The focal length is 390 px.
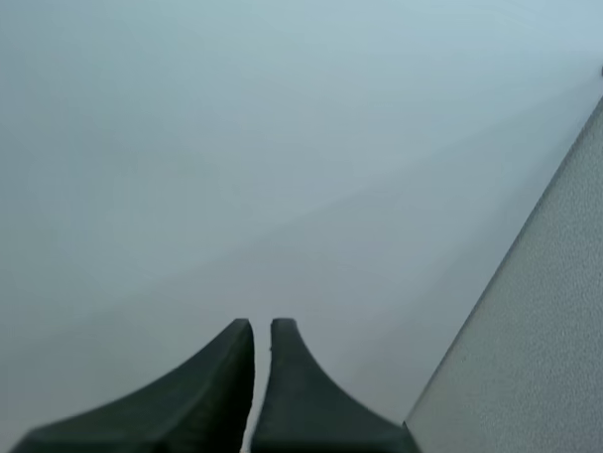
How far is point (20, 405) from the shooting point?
17.78 inches

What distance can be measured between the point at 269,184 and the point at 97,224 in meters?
0.159

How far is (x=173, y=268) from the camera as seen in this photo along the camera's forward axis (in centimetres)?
39.1

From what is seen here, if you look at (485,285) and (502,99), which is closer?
(502,99)

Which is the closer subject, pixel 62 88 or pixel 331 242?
pixel 62 88

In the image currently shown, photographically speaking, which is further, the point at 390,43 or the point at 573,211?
the point at 573,211

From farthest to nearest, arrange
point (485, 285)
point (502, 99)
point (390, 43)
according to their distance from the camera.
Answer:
point (485, 285)
point (502, 99)
point (390, 43)

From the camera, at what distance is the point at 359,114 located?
13.43 inches

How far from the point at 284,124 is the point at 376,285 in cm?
23.1

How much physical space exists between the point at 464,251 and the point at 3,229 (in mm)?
474

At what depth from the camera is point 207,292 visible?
0.416m

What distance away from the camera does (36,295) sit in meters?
0.373

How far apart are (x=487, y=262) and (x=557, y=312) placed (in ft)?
0.312

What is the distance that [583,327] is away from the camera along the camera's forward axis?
38.6cm

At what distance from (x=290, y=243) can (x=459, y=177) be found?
19.1 cm

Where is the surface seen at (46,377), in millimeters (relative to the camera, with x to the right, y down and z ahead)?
(-290, 171, 435)

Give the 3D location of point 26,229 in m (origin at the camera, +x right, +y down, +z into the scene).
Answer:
(-0.240, 0.003, 0.335)

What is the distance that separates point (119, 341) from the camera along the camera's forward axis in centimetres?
42.8

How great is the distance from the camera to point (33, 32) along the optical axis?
26.2 centimetres

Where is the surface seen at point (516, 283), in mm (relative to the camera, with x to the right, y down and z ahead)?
(265, 70, 467)

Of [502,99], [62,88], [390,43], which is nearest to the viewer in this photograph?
[62,88]

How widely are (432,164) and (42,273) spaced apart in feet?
1.286

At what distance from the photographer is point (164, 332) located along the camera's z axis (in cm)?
43.5
